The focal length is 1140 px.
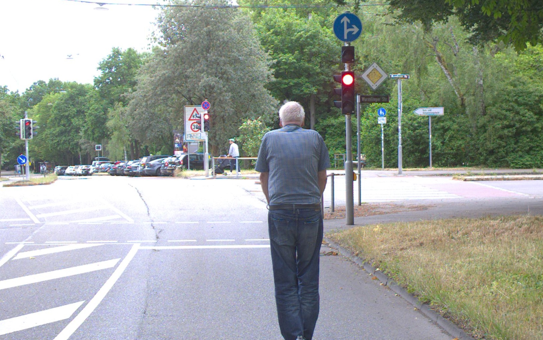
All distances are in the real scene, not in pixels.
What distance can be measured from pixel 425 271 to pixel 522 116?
41.9 meters

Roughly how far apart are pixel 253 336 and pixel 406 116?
4760cm

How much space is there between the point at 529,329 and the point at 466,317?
3.40ft

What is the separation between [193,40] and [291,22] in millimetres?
10004

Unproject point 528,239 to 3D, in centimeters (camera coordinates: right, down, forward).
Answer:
(322, 87, 1418)

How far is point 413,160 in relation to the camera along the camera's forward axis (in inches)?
2216

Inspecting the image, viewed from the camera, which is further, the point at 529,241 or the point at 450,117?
the point at 450,117

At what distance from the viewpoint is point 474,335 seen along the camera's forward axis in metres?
9.06

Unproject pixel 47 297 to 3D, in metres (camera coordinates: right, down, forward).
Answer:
(-2.46, 1.39, 12.45)

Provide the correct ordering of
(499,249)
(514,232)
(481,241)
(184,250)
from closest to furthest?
1. (499,249)
2. (481,241)
3. (514,232)
4. (184,250)

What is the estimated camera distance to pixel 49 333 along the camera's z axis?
976 cm

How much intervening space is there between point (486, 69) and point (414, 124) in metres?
4.56

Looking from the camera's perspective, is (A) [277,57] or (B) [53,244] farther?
(A) [277,57]

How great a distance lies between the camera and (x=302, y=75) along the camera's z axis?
72720mm

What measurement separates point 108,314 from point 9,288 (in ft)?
8.33

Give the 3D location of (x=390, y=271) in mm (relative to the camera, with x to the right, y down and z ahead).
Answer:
(1477, 1249, 14023)

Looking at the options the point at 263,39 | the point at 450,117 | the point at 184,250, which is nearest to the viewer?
the point at 184,250

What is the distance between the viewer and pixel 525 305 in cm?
940

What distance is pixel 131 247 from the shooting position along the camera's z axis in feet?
61.6

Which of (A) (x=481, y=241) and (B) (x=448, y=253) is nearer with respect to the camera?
(B) (x=448, y=253)

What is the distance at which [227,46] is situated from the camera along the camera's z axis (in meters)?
62.3

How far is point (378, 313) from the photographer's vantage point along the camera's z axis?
11045 millimetres

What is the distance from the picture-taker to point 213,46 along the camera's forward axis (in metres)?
62.0
